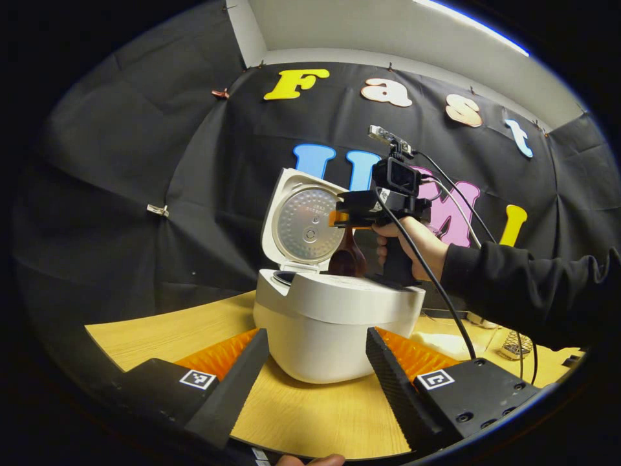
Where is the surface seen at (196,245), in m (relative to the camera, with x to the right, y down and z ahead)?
(-0.457, 0.053, 0.738)

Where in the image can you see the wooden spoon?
(347, 257)

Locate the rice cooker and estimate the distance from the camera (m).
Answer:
(336, 323), 0.208 m

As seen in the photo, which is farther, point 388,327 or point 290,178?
point 290,178

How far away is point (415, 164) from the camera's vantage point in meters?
0.67

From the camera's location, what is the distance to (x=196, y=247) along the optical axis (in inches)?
29.09

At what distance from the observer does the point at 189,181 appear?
72.3cm

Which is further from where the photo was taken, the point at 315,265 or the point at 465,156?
the point at 465,156

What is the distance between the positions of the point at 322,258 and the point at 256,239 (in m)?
0.36

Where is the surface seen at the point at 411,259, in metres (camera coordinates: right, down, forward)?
(0.143, 0.041, 0.266)

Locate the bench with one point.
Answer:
(176,330)

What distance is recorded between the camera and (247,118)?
0.76m

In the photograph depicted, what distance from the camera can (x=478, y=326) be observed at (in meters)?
0.53

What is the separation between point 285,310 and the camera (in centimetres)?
24.1

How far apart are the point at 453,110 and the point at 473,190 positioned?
450 mm

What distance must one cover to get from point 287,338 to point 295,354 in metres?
0.03

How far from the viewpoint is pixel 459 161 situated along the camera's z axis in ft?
2.07

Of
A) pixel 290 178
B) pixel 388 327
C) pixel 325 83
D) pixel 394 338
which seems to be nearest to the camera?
pixel 394 338

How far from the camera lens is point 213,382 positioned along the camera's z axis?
2.38 inches

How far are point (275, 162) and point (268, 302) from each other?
61.9cm
